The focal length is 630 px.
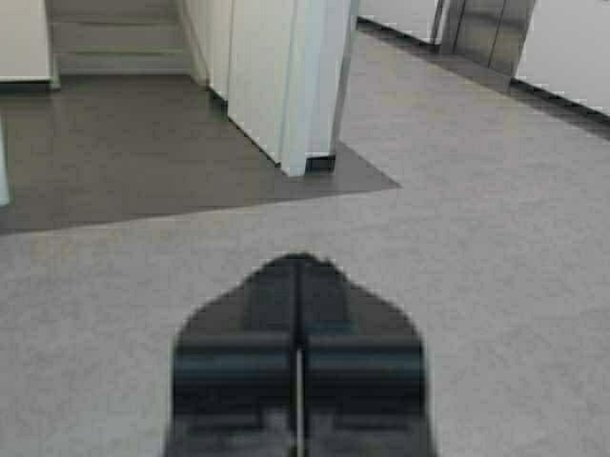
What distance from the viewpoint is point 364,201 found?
280.8 centimetres

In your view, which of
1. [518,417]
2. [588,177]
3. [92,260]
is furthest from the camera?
[588,177]

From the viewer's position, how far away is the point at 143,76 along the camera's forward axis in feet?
13.388

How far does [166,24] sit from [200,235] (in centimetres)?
237.0

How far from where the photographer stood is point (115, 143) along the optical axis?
10.052ft

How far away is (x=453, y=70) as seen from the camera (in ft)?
17.771

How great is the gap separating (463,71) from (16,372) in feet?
15.423

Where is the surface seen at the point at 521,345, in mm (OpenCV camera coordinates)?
(682, 316, 1995)

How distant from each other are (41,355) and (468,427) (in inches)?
45.31

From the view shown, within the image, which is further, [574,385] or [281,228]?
[281,228]

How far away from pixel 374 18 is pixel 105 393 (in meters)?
5.863

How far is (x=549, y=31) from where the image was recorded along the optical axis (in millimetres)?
4952

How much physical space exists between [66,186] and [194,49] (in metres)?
1.877

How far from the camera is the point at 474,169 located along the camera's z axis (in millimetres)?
3325

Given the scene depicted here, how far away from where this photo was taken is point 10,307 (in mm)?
1865

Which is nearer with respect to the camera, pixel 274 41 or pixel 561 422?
pixel 561 422

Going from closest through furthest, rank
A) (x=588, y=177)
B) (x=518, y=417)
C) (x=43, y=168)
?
1. (x=518, y=417)
2. (x=43, y=168)
3. (x=588, y=177)

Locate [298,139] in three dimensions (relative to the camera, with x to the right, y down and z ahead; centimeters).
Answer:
(-3.3, -48.6, 289.0)

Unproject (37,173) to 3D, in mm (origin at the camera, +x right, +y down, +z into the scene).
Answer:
(-1136, -305, 2675)

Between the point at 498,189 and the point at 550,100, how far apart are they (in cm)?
227.8

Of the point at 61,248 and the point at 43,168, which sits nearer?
the point at 61,248

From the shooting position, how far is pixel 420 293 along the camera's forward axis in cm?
219.0

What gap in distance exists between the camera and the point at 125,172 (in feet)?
9.103
